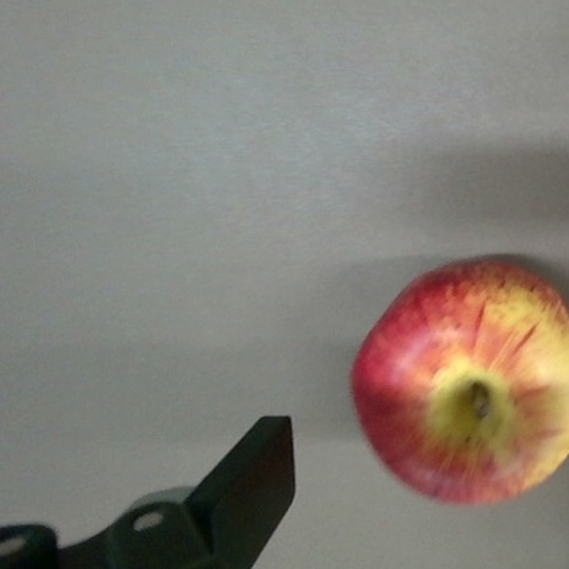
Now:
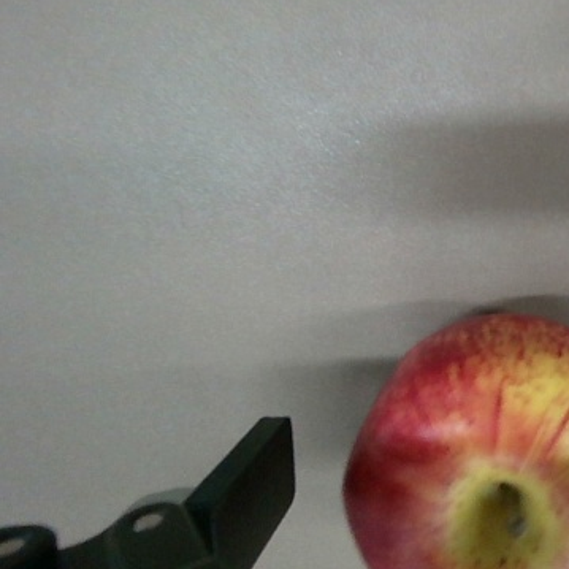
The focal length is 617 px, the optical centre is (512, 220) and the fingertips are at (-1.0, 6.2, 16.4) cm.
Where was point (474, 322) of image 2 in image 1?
[468, 263]
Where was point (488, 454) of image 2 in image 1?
[468, 351]
